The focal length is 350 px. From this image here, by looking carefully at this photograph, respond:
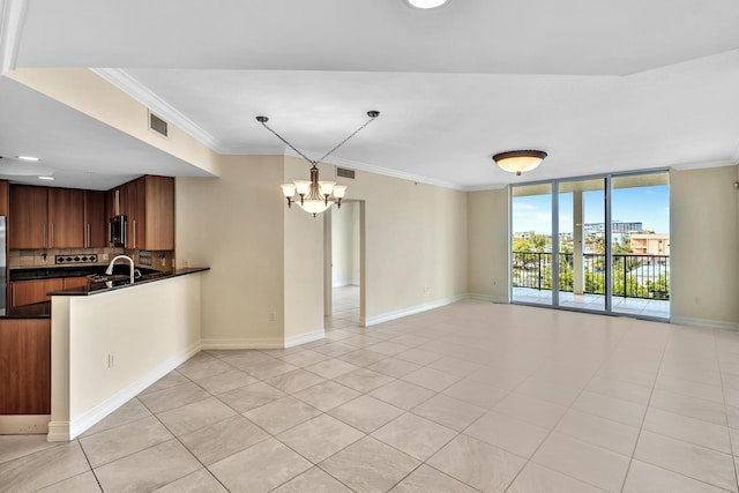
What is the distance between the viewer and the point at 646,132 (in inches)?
163

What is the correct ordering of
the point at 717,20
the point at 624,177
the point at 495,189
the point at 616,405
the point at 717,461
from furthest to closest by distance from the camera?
the point at 495,189, the point at 624,177, the point at 616,405, the point at 717,461, the point at 717,20

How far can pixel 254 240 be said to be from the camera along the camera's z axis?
468 centimetres

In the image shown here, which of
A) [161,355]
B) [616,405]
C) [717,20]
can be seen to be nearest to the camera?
[717,20]

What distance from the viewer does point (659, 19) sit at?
1356 mm

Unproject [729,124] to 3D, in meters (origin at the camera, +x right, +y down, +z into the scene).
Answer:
(3.95, -1.34, 3.87)

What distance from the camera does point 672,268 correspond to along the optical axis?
242 inches

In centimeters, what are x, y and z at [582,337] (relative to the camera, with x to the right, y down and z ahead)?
(319, 136, 527)

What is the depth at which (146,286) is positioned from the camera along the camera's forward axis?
3619 millimetres

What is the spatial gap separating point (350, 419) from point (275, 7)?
9.23 feet

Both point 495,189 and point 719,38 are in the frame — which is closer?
point 719,38

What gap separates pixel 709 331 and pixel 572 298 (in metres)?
2.62

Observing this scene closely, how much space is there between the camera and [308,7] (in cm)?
130

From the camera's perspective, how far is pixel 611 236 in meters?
6.84

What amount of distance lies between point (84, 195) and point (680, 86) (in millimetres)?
8287

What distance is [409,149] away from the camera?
489 cm

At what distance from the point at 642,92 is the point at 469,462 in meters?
3.28

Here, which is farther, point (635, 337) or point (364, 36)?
point (635, 337)

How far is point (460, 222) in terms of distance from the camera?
8375mm

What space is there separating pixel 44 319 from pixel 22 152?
5.75 ft

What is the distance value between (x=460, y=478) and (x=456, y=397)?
115 centimetres

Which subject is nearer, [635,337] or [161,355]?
[161,355]

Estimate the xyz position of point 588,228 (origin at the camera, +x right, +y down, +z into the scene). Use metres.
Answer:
(4.52, -0.38, 7.29)
